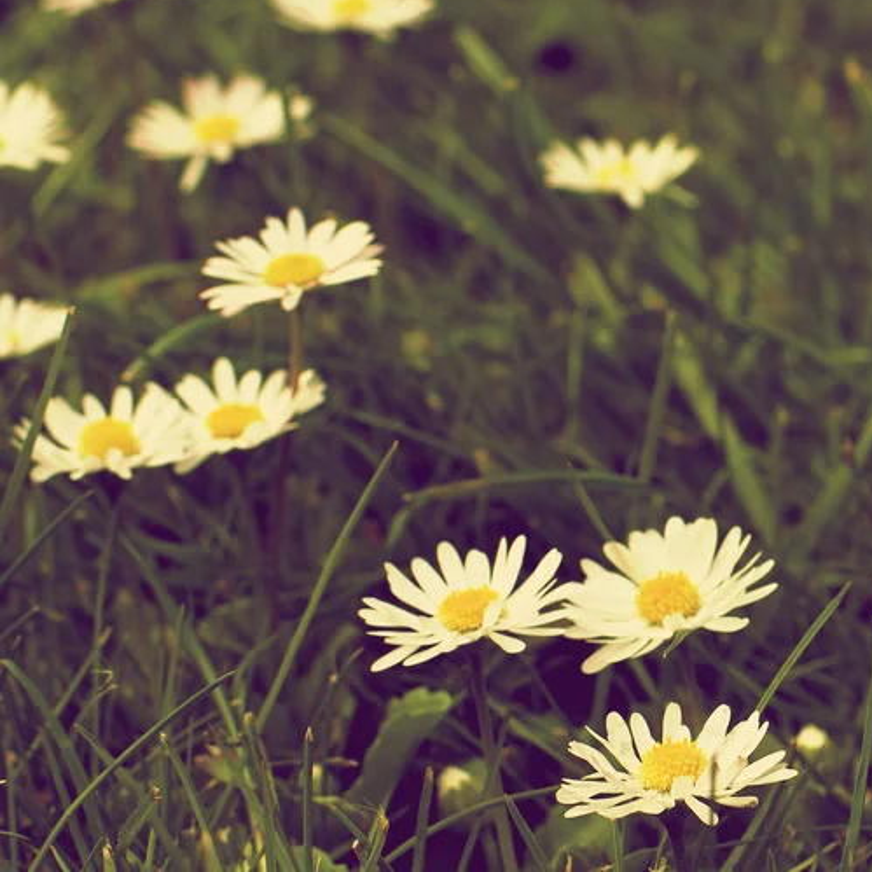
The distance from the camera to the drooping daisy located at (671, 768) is 24.1 centimetres.
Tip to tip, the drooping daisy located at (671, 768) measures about 2.3 centimetres.
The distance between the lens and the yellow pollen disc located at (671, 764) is 24.1 centimetres.
